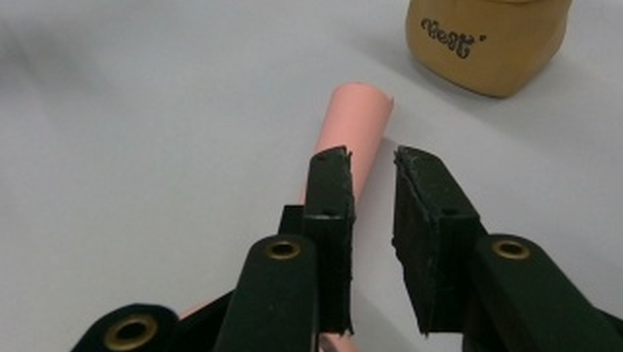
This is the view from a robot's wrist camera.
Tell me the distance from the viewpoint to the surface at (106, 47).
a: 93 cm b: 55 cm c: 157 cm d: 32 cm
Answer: d
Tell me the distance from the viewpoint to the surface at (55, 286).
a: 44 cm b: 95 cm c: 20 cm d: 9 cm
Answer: c
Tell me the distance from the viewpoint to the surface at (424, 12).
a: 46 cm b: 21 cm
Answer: b
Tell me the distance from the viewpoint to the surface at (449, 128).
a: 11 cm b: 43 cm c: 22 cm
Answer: c
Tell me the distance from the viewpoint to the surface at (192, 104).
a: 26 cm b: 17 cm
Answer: a
